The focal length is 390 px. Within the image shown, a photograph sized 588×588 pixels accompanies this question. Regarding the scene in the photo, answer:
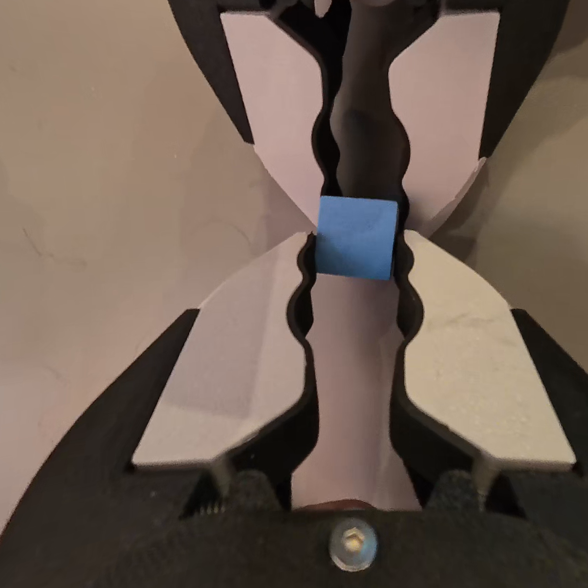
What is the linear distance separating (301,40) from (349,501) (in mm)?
179

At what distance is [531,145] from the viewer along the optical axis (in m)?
0.147

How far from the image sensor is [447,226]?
0.525 ft

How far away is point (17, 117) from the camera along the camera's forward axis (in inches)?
8.87

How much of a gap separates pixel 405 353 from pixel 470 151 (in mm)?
69

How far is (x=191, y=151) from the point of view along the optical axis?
7.71 inches

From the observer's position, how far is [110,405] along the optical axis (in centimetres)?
7.8

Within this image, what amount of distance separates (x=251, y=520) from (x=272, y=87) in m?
0.107

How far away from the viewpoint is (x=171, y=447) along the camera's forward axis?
0.069 metres

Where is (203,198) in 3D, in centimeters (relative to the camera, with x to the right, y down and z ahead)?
(-4.1, -4.7, 19.5)

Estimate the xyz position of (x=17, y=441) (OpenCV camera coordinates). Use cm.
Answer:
(-13.7, 7.3, 23.3)

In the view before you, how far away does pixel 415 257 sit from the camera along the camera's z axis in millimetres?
107

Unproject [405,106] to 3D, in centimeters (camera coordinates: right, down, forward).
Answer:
(3.2, -5.3, 10.4)

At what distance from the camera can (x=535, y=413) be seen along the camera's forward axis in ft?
0.211

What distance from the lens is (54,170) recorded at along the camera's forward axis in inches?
8.66
